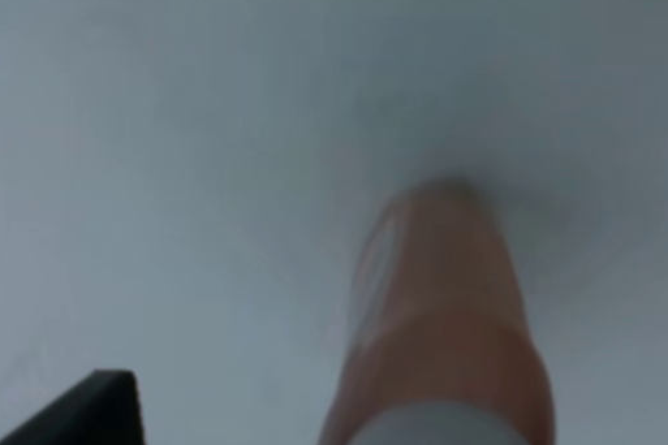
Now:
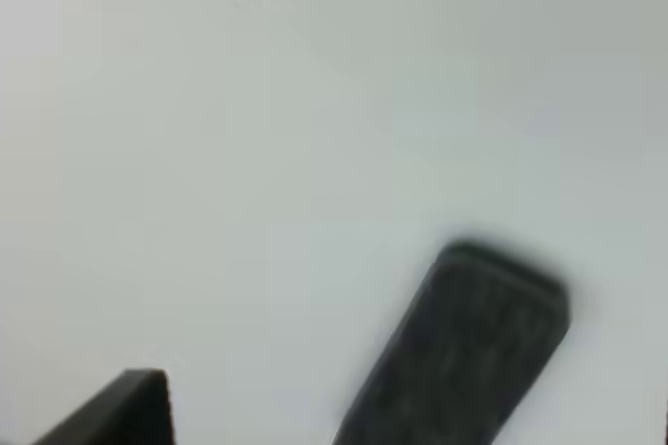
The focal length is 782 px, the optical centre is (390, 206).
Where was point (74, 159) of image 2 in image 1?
out of view
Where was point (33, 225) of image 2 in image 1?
out of view
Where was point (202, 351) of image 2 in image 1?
out of view
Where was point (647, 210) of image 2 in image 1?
out of view
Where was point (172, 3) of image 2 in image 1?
out of view
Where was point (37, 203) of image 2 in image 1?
out of view
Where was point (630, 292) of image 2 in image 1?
out of view
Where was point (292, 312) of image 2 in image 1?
out of view
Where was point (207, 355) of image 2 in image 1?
out of view
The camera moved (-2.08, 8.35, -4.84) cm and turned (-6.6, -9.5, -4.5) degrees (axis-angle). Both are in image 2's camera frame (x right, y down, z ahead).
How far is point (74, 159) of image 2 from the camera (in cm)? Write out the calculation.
In image 1: out of view, so can't triangulate
Depth by eye ≈ 30.7 cm
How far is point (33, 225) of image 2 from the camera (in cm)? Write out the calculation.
In image 1: out of view, so can't triangulate
Depth by eye ≈ 31.7 cm
